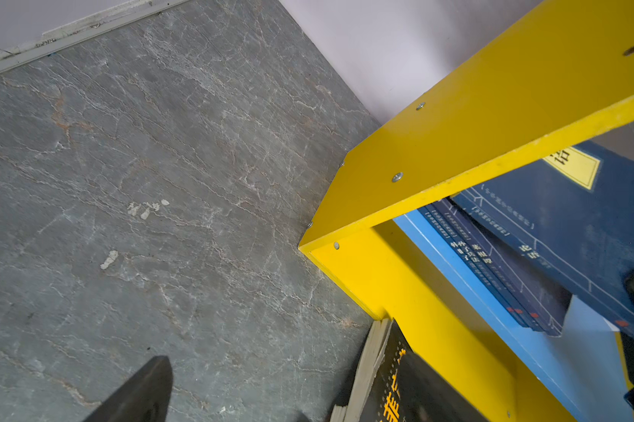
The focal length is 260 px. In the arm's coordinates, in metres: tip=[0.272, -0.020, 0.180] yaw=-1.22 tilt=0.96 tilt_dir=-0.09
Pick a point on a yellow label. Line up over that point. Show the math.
Yellow label: pixel (578, 165)
Going straight down, the gripper lands at: (176, 350)
Error right in the image ~ 0.298 m
Error up in the image ~ 0.149 m
Image right, in the arm's axes = (cos(yaw), sin(yaw)) = (cos(-1.22), sin(-1.22)) = (0.344, -0.939)
Image up, in the arm's axes = (-sin(yaw), cos(yaw)) = (0.939, 0.344)
Move = error right * image right + error up * image up = 0.298 * (0.344, -0.939) + 0.149 * (0.939, 0.344) = (0.242, -0.229) m
Target = tip + move = (0.272, -0.020) + (0.242, -0.229) = (0.514, -0.249) m
Distance to move = sqrt(0.242**2 + (-0.229)**2) = 0.333 m
Lined up before moving (within 0.02 m)? 0.333 >= 0.02, so no
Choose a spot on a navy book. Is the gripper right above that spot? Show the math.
Navy book: pixel (446, 227)
Going straight down, the gripper lands at: (176, 350)
Error right in the image ~ 0.180 m
Error up in the image ~ 0.092 m
Image right, in the arm's axes = (cos(yaw), sin(yaw)) = (cos(-1.22), sin(-1.22)) = (0.344, -0.939)
Image up, in the arm's axes = (-sin(yaw), cos(yaw)) = (0.939, 0.344)
Move = error right * image right + error up * image up = 0.180 * (0.344, -0.939) + 0.092 * (0.939, 0.344) = (0.148, -0.137) m
Target = tip + move = (0.272, -0.020) + (0.148, -0.137) = (0.420, -0.157) m
Distance to move = sqrt(0.148**2 + (-0.137)**2) = 0.202 m
Lined up (within 0.02 m)? 0.202 >= 0.02, so no
